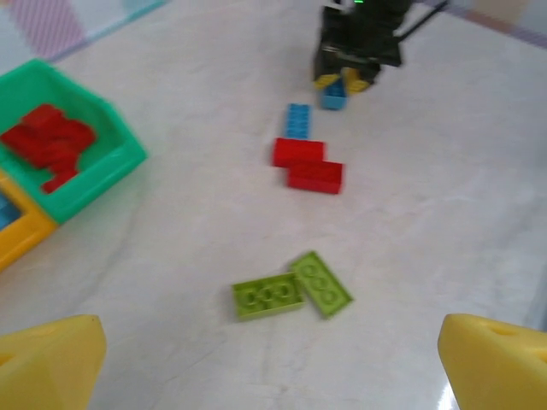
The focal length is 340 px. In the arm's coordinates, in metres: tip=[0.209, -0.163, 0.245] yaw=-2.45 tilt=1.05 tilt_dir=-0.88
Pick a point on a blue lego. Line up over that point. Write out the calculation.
Blue lego: pixel (299, 113)
Spot straight below the gripper: (268, 398)
Offset right in the image ≈ 0.041 m
Offset up in the image ≈ 0.326 m
Image right, in the arm's axes = (cos(yaw), sin(yaw)) = (cos(-2.45), sin(-2.45)) = (-0.770, -0.638)
Image up, in the arm's axes = (-sin(yaw), cos(yaw)) = (0.638, -0.770)
Move = offset right * image right + offset up * image up = 0.041 * (-0.770, -0.638) + 0.326 * (0.638, -0.770) = (0.176, -0.277) m
Target = tip + move = (0.209, -0.163) + (0.176, -0.277) = (0.385, -0.440) m
Distance to move = sqrt(0.176^2 + (-0.277)^2) = 0.328 m
Lined up before moving (within 0.02 m)? 0.328 >= 0.02, so no
